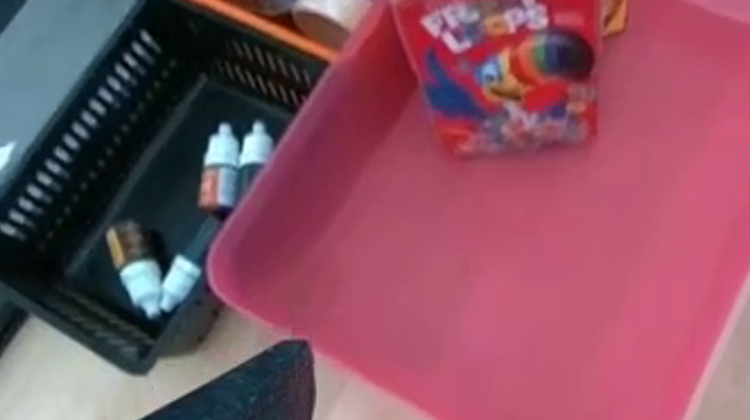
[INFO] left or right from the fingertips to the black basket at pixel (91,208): Left.
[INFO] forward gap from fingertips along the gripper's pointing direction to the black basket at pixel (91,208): 24.6 cm.
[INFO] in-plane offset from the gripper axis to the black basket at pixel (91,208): Left by 19.3 cm and down by 5.5 cm.
